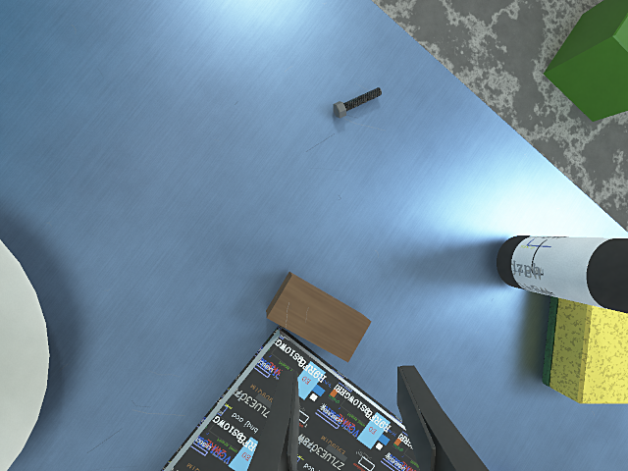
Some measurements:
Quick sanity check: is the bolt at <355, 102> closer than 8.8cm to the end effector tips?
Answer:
no
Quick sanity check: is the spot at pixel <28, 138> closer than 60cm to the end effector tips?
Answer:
yes
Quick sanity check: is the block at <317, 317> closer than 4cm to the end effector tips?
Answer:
no
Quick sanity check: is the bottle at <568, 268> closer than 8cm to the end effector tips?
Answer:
no
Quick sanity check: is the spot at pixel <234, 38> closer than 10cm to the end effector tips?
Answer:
no
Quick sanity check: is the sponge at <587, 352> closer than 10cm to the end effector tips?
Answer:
no
